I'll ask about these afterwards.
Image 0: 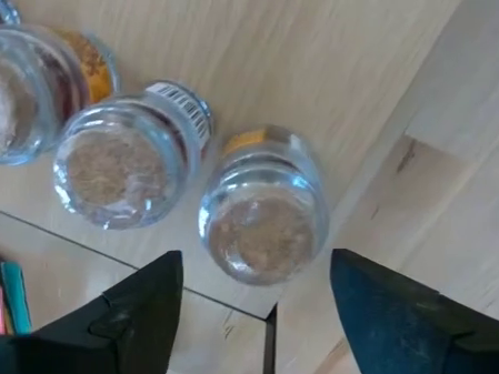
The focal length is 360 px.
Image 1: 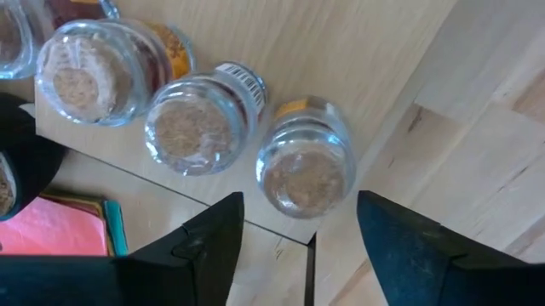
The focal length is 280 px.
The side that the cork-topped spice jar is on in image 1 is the left.
